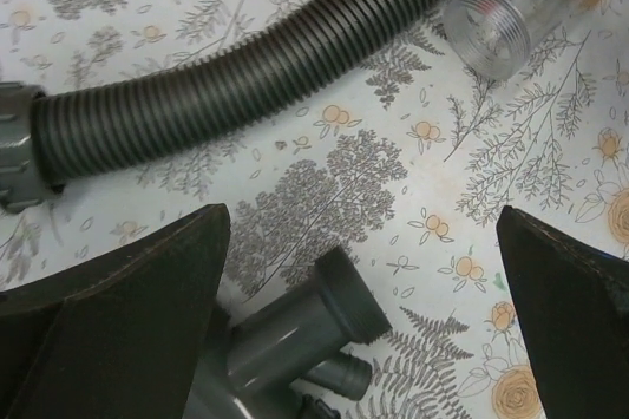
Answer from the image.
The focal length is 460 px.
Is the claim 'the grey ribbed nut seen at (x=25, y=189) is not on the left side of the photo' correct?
no
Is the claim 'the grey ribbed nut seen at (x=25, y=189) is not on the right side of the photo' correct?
yes
